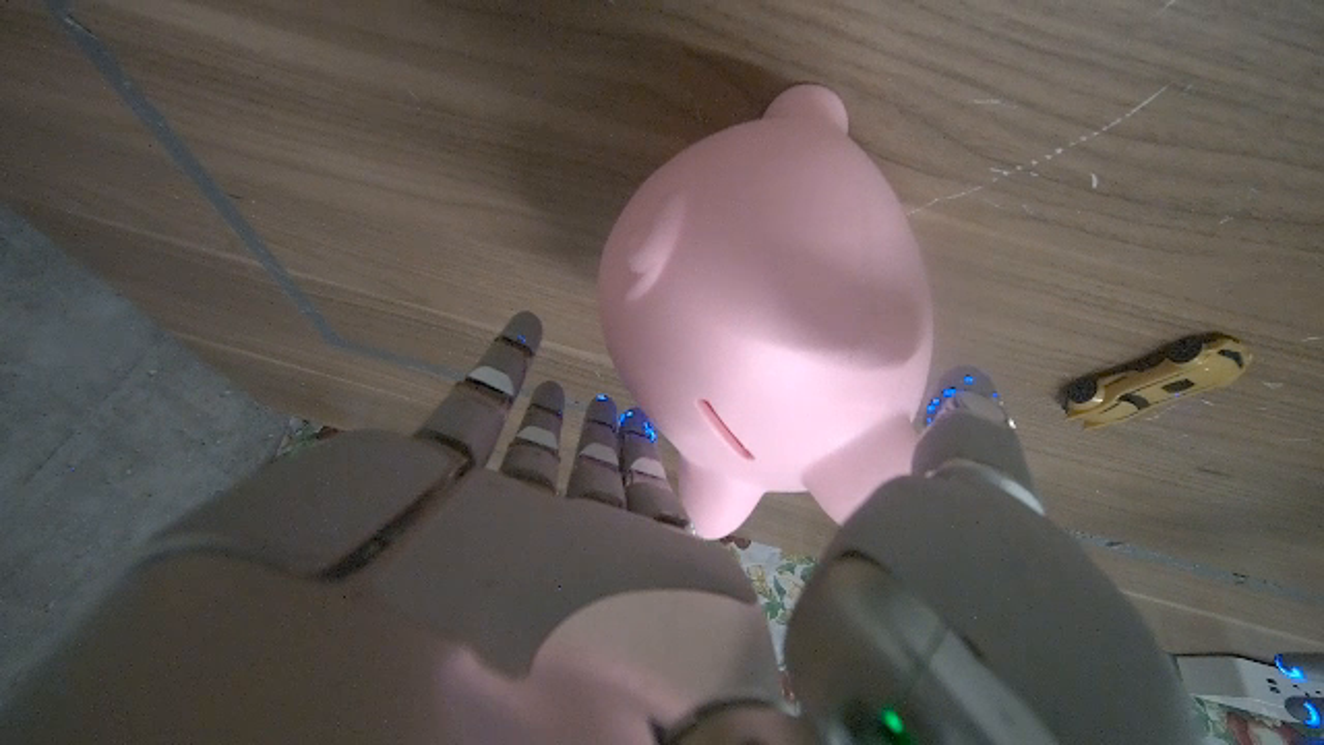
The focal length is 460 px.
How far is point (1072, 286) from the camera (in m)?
0.214
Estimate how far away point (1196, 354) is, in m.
0.222
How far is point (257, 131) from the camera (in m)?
0.243
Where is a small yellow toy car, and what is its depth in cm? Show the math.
Position in the image: (1153, 377)
Edges: (1146, 354), (1164, 403)
Apparent size = √((1164 - 1146)² + (403 - 354)²) = 52 px
True size ≈ 2.6 cm
Depth = focal length × true size / apparent size = 460 × 2.6 / 52 = 23.0 cm
